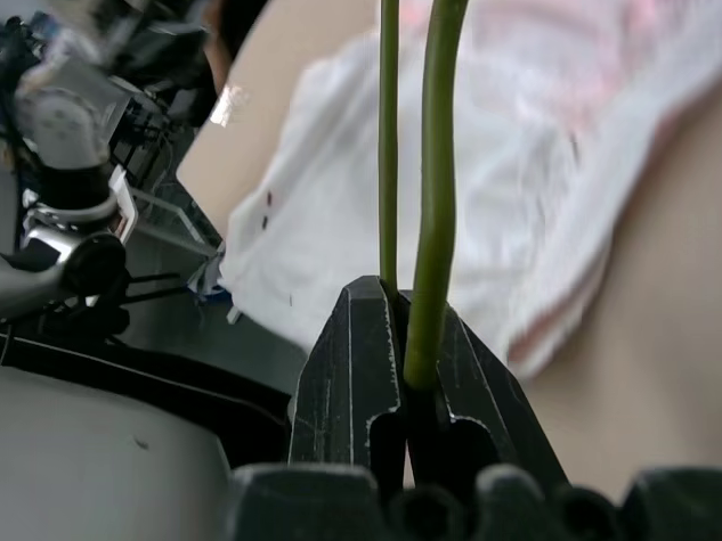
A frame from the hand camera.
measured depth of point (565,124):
218mm
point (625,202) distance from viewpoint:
194mm
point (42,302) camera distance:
377mm
